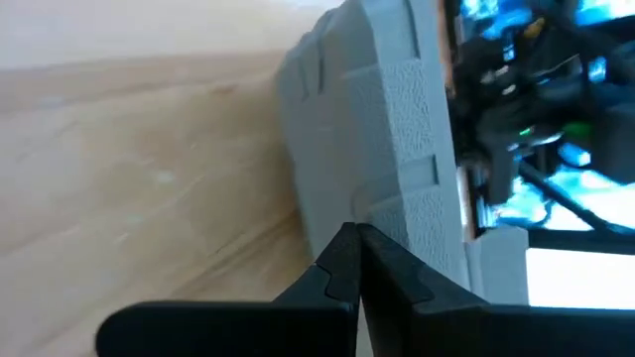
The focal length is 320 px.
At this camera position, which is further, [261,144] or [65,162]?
[261,144]

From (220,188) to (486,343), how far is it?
0.543ft

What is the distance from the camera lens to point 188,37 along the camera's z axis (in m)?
0.169

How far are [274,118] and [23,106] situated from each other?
0.430ft

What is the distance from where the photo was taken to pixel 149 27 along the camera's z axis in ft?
0.499

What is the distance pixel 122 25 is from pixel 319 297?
0.152 m

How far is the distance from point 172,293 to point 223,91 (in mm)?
112

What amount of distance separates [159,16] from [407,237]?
15.5 centimetres

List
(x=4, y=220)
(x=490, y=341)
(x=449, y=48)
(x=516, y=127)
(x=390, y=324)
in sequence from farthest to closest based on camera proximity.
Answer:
1. (x=449, y=48)
2. (x=516, y=127)
3. (x=4, y=220)
4. (x=390, y=324)
5. (x=490, y=341)

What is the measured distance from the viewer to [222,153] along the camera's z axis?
184 mm

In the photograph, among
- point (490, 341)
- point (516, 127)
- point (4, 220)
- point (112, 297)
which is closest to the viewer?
point (490, 341)

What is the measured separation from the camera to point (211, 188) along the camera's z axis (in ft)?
0.581

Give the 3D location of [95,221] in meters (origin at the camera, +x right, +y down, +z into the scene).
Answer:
(-0.093, 0.017, 0.131)

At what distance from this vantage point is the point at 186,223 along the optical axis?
0.539 feet

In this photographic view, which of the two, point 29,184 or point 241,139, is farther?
point 241,139

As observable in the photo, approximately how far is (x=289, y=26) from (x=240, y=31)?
0.050m

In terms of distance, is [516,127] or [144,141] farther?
[516,127]

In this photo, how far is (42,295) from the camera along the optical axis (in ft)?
0.383

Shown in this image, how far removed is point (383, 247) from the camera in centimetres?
8.2

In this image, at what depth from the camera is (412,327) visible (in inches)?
2.16

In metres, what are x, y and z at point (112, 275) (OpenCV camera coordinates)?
(-0.089, 0.040, 0.136)

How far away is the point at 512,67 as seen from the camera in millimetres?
271

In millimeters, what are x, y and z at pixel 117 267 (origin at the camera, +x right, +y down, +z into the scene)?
(-87, 37, 137)
